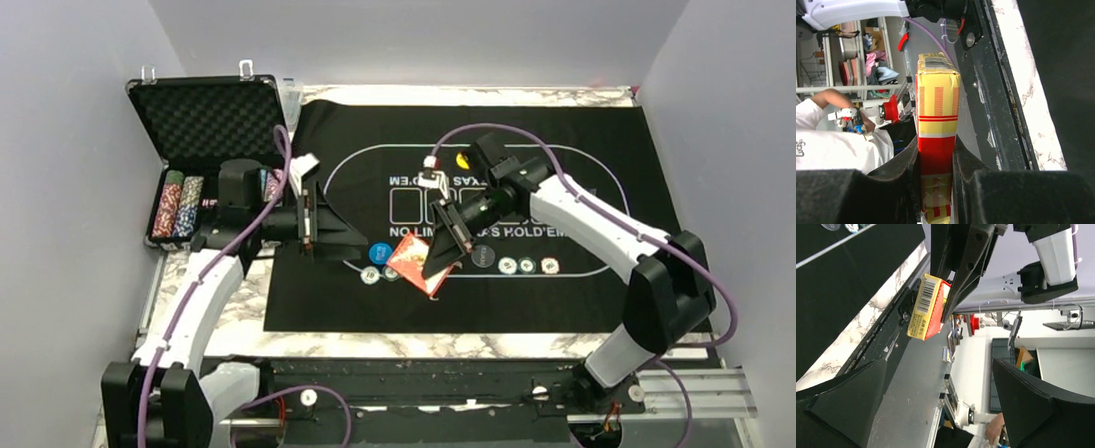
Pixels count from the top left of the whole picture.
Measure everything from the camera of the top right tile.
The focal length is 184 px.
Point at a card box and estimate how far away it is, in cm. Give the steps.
Location: (936, 112)
Edge pixels: (917, 137), (955, 137)
Size in the image = 955 - 917 = 38 px
Actual size ≈ 1.9 cm
Distance = focal length × actual size / size in the image = 184 × 1.9 / 38 = 9.2 cm
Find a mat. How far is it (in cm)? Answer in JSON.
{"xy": [1062, 46], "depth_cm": 24.5}
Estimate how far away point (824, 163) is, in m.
0.855
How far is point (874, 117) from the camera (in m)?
1.043
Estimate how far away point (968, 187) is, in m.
0.047
